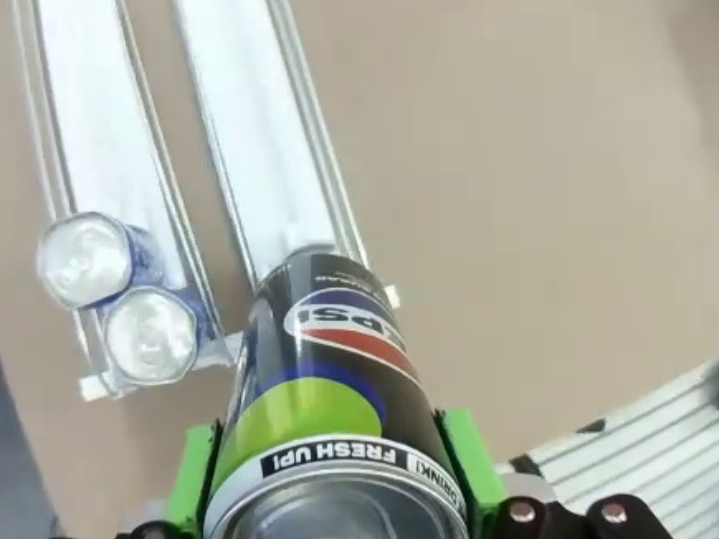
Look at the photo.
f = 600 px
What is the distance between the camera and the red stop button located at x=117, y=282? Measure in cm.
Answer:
Red stop button not visible.
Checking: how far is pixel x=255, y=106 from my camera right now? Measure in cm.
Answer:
44.1
